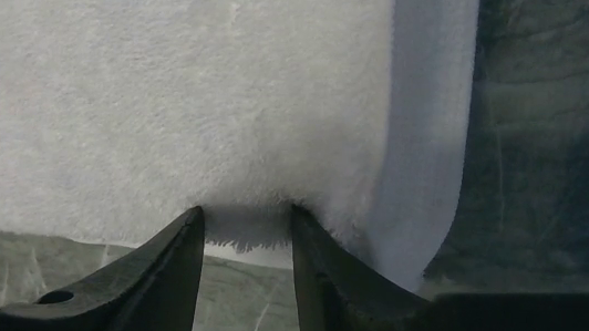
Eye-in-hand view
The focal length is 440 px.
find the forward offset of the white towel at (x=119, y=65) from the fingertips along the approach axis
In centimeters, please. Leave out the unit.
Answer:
4.2
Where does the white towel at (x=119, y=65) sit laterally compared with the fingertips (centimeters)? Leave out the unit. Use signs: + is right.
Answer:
-4.5
